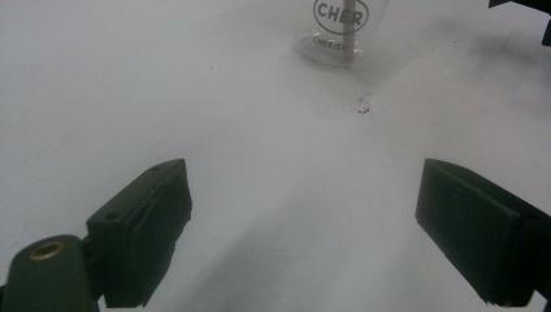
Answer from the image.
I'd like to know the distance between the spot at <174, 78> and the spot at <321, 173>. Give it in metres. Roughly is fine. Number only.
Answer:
0.14
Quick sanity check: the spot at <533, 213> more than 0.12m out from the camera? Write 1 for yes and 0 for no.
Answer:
0
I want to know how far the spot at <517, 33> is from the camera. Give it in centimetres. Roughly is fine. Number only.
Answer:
37
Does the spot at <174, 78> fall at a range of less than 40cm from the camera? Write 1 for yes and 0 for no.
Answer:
1
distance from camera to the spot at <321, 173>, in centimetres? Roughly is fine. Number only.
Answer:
18
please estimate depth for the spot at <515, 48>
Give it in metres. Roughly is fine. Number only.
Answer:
0.34
